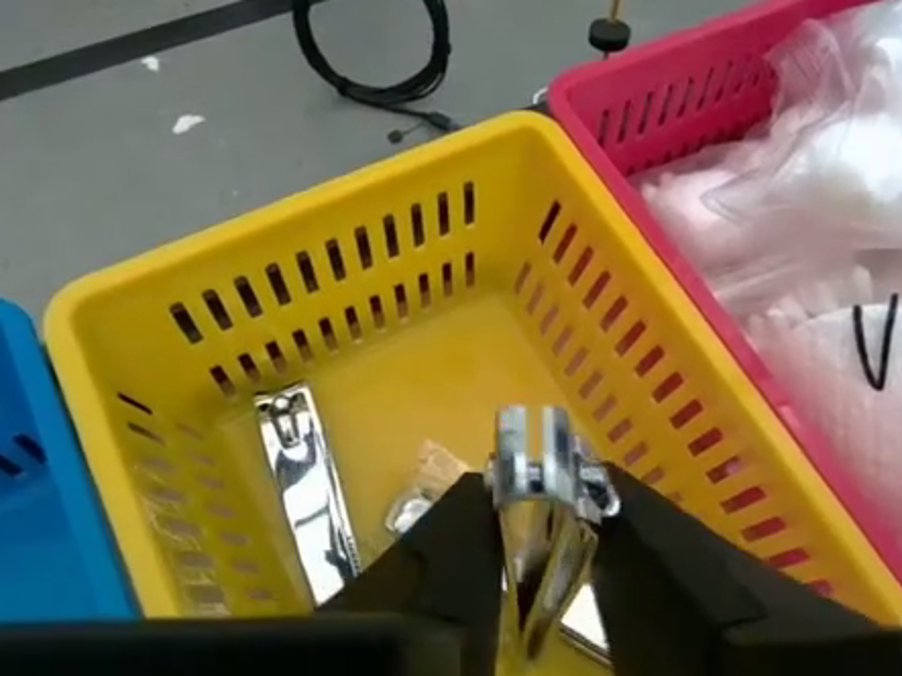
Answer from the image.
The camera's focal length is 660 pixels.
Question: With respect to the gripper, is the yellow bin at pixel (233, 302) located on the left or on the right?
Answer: left

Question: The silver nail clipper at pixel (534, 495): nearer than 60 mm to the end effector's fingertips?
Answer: yep

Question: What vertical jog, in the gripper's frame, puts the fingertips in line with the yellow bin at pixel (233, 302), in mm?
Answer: up 19

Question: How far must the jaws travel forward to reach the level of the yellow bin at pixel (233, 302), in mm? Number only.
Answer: 45

